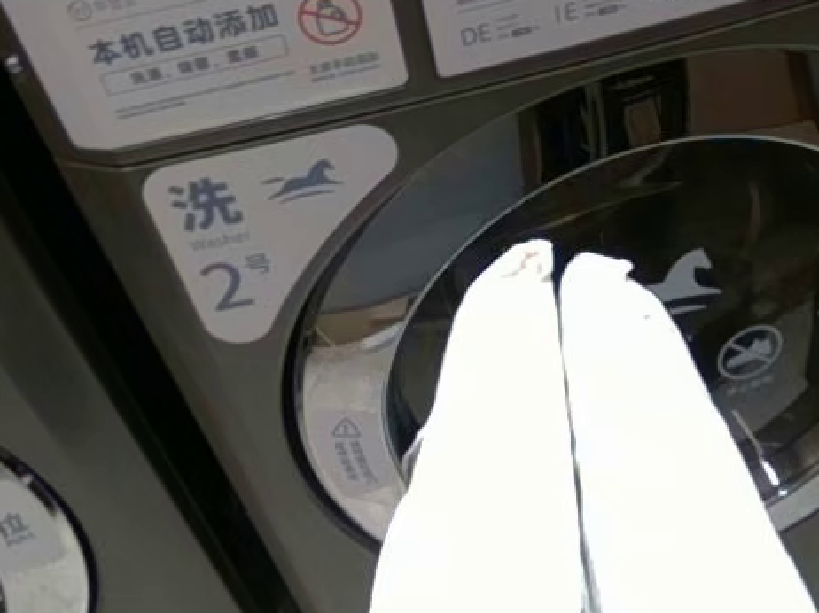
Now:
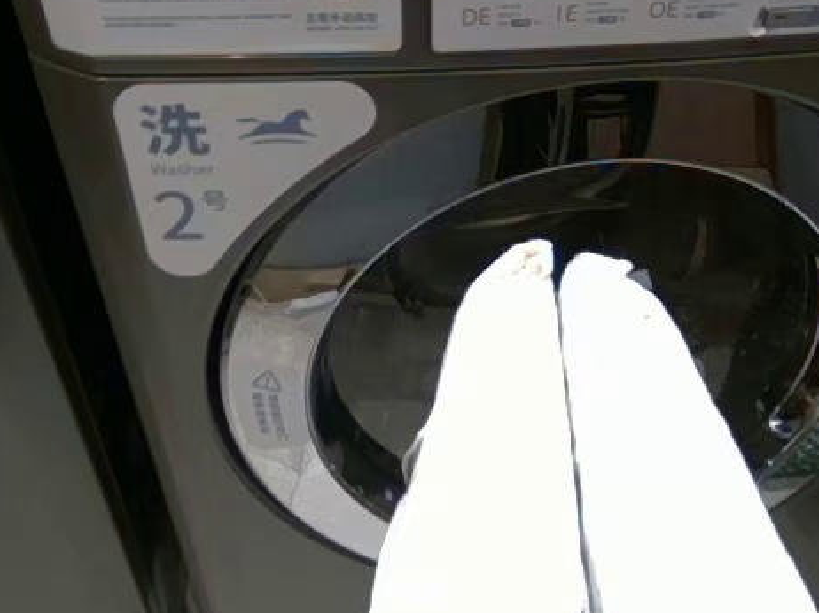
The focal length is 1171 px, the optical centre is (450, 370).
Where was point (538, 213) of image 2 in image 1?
[587, 209]
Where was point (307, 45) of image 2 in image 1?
[316, 96]
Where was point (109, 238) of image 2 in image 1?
[166, 319]
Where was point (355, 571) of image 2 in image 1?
hidden
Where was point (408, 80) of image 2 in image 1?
[423, 110]
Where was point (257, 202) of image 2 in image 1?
[300, 257]
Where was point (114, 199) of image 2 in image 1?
[162, 281]
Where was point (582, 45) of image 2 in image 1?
[588, 40]
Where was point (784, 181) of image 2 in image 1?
out of view
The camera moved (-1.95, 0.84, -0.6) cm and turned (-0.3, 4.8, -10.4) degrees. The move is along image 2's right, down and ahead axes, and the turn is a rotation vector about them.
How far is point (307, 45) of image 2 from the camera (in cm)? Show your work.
In image 1: (316, 96)
Lens distortion: small
Corrected for the turn = (316, 96) rotated by (0.3, -4.8, 10.4) degrees = (269, 57)
Disparity in x = 269 − 307 = -38 px
Pixels from centre = 269 − 450 = -181 px
Depth = (focal length × move right − pixels from centre × move ahead) / disparity = (1171 × (-1.95) − (-181) × (-0.6)) / (-38) = (-2283.45 − 108.6) / (-38) = -2392.05 / (-38) = 62.9 cm
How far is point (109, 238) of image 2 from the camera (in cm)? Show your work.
In image 1: (166, 319)
Lens distortion: small
Corrected for the turn = (166, 319) rotated by (0.3, -4.8, 10.4) degrees = (75, 251)
Disparity in x = 75 − 109 = -34 px
Pixels from centre = 75 − 450 = -375 px
Depth = (focal length × move right − pixels from centre × move ahead) / disparity = (1171 × (-1.95) − (-375) × (-0.6)) / (-34) = (-2283.45 − 225) / (-34) = -2508.45 / (-34) = 73.8 cm
